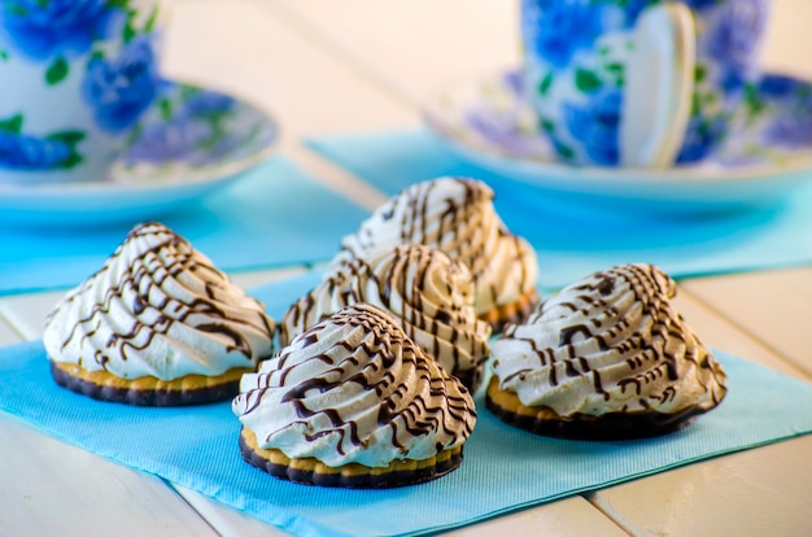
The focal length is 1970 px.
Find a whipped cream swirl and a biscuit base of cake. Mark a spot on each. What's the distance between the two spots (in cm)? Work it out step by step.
Whipped cream swirl: pixel (354, 394), depth: about 51.3 cm
Biscuit base of cake: pixel (346, 471), depth: about 50.7 cm
Gap in the image plane: about 1.9 cm
Depth gap = 51.3 - 50.7 = 0.6 cm
Total distance = sqrt(gap in the image plane^2 + depth gap^2) = sqrt(1.9^2 + 0.6^2) = 2.0 cm
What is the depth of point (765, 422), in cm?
55.6
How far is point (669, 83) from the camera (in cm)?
69.8
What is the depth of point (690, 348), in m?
0.56
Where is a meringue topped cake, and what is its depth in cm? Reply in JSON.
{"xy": [606, 362], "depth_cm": 54.2}
